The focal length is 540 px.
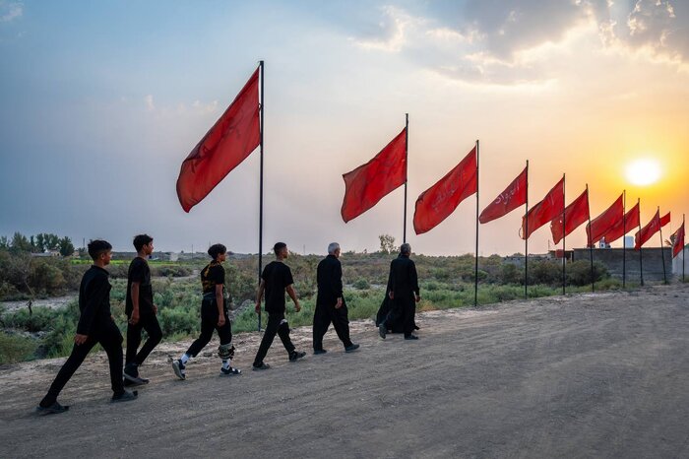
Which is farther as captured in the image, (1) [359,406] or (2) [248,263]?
(2) [248,263]

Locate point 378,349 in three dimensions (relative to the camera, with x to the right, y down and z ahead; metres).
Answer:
(0.66, 2.31, 10.43)

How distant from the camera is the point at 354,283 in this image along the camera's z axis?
125 feet

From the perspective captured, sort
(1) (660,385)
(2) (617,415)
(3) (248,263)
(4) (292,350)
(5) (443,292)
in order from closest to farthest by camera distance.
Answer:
(2) (617,415) < (1) (660,385) < (4) (292,350) < (5) (443,292) < (3) (248,263)

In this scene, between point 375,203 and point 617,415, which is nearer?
point 617,415

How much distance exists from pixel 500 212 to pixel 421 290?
1132cm

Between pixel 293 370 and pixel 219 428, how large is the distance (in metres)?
2.99

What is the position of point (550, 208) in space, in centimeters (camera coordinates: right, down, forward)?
(890, -91, 2327)

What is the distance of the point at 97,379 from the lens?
8.27 m

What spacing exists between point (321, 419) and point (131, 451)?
1916mm

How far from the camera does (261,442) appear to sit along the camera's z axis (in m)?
5.10

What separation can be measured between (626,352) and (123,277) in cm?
4929

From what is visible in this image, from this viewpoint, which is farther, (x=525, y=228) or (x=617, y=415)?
(x=525, y=228)

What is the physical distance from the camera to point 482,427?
17.9 feet

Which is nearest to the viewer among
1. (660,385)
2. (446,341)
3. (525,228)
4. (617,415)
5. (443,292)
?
(617,415)

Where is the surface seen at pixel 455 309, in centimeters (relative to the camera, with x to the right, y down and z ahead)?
(389, 282, 1892)

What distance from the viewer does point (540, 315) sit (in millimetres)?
16438

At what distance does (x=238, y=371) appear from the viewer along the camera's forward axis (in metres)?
8.25

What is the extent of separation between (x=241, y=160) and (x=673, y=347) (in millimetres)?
9518

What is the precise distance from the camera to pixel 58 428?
5.66 m

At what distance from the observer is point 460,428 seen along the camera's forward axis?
545cm

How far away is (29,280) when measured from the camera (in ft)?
106

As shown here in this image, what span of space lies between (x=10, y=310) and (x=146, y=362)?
58.8 feet
